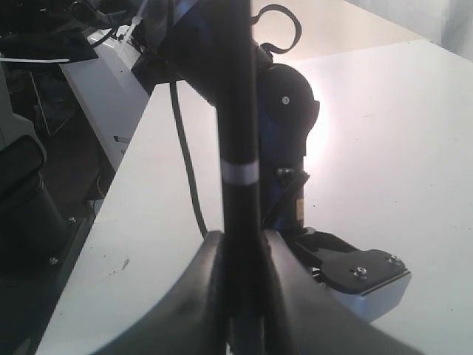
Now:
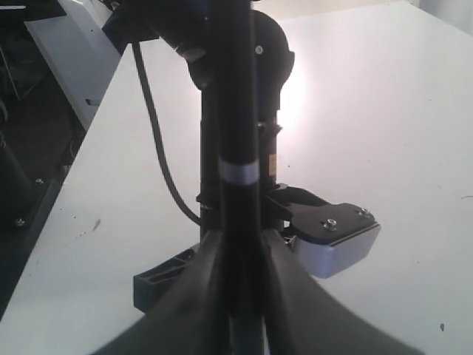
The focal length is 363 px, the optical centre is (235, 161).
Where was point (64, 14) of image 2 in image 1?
[96, 57]
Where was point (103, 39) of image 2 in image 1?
[132, 79]
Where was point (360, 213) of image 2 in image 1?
[390, 260]
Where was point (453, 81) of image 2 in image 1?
out of view
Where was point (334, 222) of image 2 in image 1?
[364, 271]
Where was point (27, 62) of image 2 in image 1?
[59, 100]
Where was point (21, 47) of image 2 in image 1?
[54, 86]
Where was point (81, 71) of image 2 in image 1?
[110, 109]
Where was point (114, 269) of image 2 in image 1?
[142, 310]
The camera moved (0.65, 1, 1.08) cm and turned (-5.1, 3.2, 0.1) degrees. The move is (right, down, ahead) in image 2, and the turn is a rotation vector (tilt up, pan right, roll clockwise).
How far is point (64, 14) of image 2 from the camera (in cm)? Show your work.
Match in image 1: (96, 57)
Lens distortion: small
Without the rotation = (96, 57) rotated by (5.1, -3.2, -0.1) degrees = (67, 18)
Disparity in y = 18 - 14 = 4 px, too small to triangulate
Depth ≈ 145.9 cm
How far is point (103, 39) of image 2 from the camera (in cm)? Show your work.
Match in image 1: (132, 79)
Lens distortion: small
Without the rotation = (132, 79) rotated by (5.1, -3.2, -0.1) degrees = (107, 43)
Disparity in x = 107 - 103 = 4 px, too small to triangulate
Depth ≈ 156.7 cm
